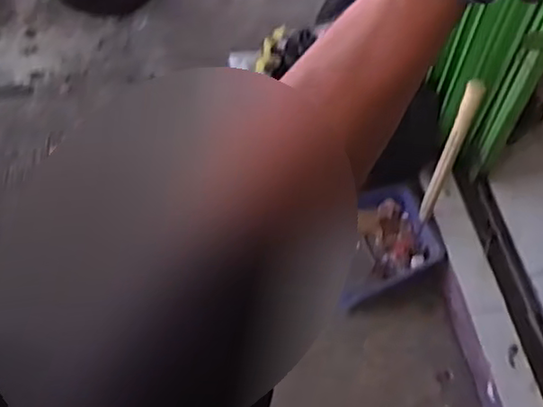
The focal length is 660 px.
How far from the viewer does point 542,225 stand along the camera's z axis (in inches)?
68.92

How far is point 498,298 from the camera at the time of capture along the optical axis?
5.375ft

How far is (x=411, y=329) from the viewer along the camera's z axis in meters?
1.753

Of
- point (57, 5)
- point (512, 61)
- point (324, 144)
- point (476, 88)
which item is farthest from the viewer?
point (57, 5)

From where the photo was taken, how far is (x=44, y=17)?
91.70 inches

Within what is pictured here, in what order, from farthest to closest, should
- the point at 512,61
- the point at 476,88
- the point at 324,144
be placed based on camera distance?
the point at 512,61 > the point at 476,88 > the point at 324,144

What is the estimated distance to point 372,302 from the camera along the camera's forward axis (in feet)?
5.786

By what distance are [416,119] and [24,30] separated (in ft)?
4.803

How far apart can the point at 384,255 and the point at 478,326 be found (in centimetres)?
31.9

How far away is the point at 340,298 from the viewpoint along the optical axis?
1715 mm

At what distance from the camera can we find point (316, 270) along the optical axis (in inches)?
67.35

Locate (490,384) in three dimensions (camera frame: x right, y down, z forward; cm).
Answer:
(50.8, 42.2, 153.3)

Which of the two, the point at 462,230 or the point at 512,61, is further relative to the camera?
the point at 462,230

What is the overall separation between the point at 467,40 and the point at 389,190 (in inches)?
17.92

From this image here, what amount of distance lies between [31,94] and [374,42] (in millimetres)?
2158

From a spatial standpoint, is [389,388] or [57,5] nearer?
[389,388]

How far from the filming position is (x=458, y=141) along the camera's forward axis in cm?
152.5

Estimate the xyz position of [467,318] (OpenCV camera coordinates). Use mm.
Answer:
(489, 288, 1648)

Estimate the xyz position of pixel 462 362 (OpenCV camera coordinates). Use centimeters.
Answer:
(48.0, 39.9, 165.6)

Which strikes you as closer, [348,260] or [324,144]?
[324,144]

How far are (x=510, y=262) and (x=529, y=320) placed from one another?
15.6cm

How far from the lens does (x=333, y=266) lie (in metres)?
1.696

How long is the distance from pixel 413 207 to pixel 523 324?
41.2cm
